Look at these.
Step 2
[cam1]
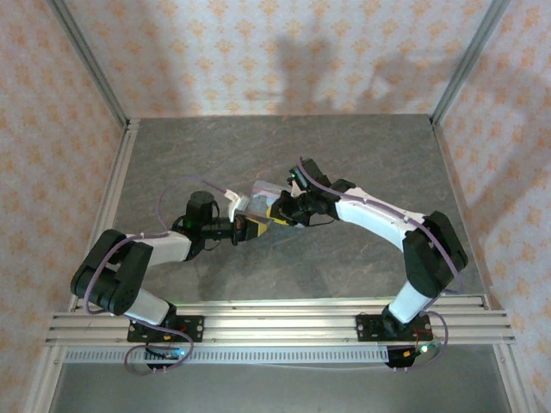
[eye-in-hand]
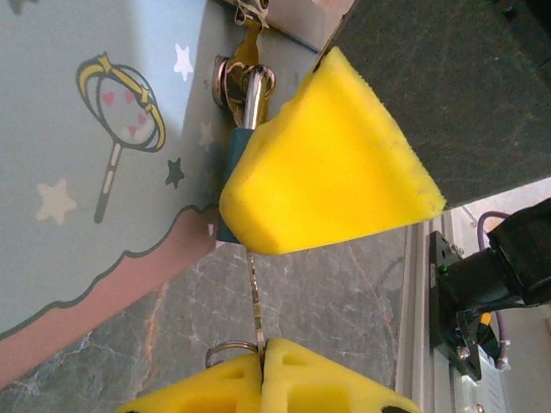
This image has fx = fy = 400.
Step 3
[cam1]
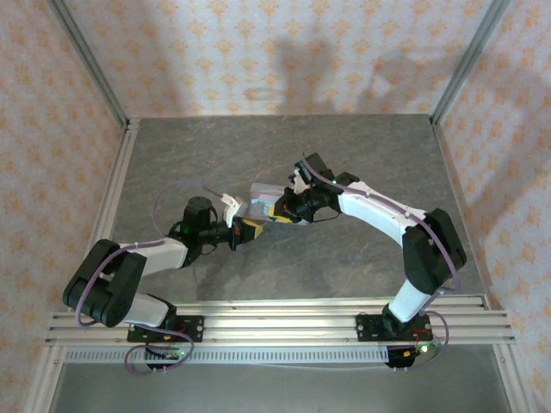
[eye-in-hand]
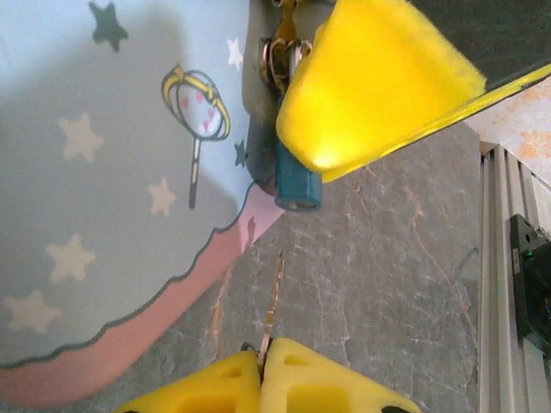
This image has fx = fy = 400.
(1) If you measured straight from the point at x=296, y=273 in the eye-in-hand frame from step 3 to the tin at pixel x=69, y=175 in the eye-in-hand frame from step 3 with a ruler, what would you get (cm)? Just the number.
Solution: 20.5
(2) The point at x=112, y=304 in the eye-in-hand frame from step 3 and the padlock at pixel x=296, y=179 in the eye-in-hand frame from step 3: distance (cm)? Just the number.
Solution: 4.6
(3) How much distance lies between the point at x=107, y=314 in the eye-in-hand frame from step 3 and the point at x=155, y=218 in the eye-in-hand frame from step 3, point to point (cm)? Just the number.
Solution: 1.8
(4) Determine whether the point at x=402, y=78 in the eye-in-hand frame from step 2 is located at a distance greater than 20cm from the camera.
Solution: No
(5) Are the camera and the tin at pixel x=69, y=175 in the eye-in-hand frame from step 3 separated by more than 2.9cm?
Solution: Yes
